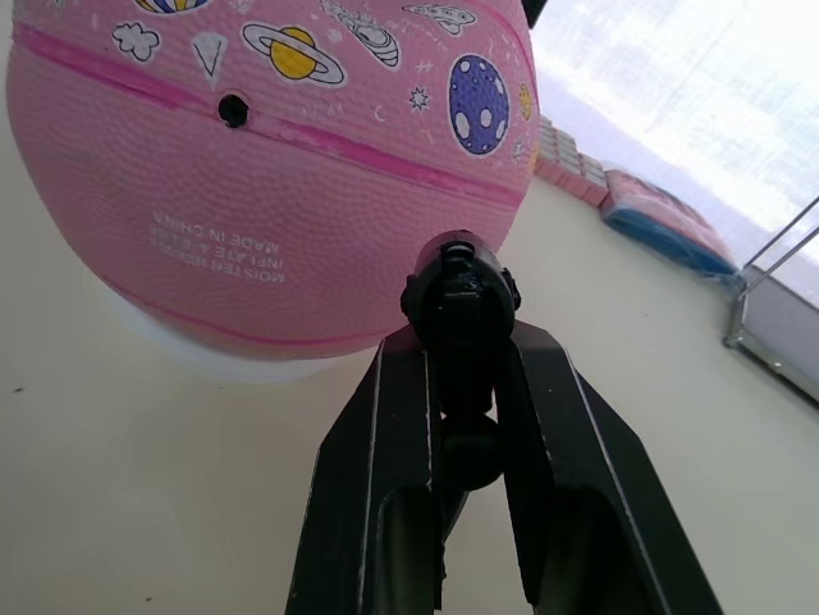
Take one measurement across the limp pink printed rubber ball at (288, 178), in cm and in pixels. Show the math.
Actual span ≈ 13.9 cm
Endpoints: (32, 178), (529, 178)
Apparent span = 529 - 32 = 497 px
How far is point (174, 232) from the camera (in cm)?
12.0
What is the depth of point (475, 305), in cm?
8.0
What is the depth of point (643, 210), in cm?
50.6
